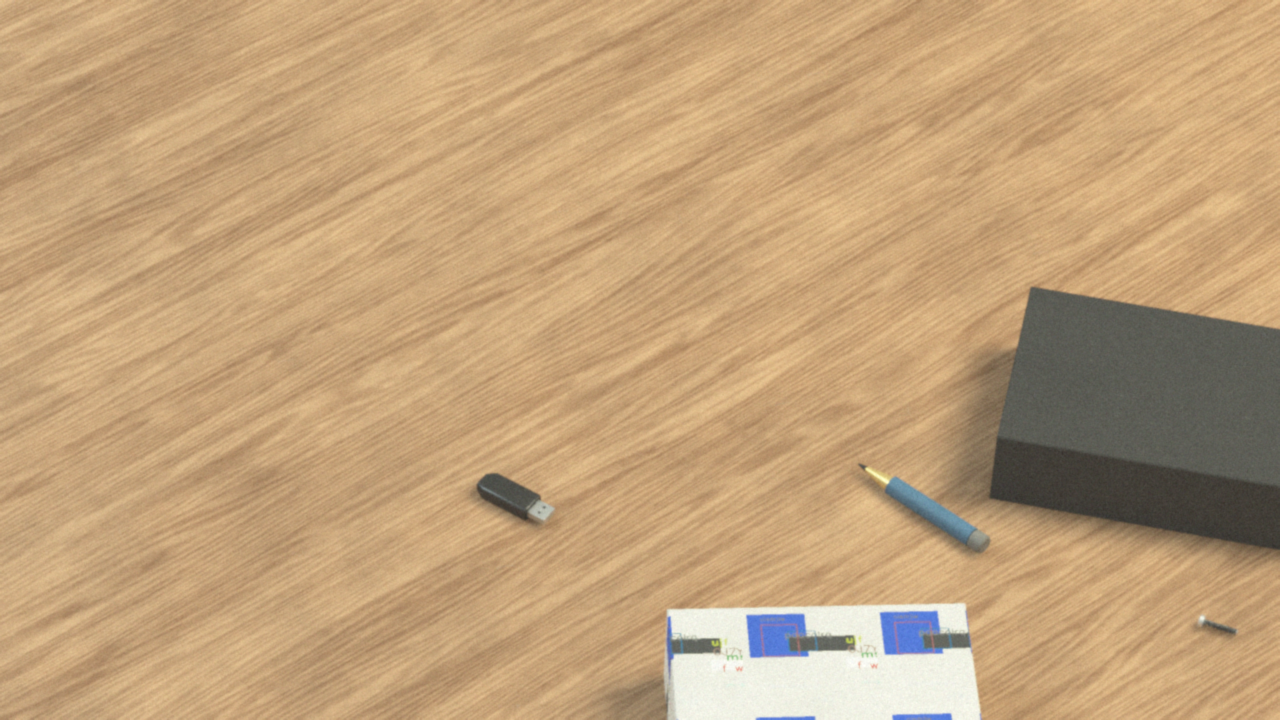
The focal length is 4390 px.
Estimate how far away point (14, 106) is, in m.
2.862
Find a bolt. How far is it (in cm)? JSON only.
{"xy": [1216, 625], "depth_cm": 256.6}
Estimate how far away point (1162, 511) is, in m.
2.614
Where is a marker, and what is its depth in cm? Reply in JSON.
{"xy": [930, 510], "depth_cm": 261.7}
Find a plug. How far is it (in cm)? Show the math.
Pixel: (513, 498)
Endpoints: (479, 480), (550, 517)
Size in pixels = sqrt((550 - 479)**2 + (517 - 480)**2) = 80 px
True size ~ 4.9 cm
Depth = focal length * true size / size in pixels = 4390 * 4.9 / 80 = 268.9 cm
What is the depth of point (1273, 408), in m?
2.624
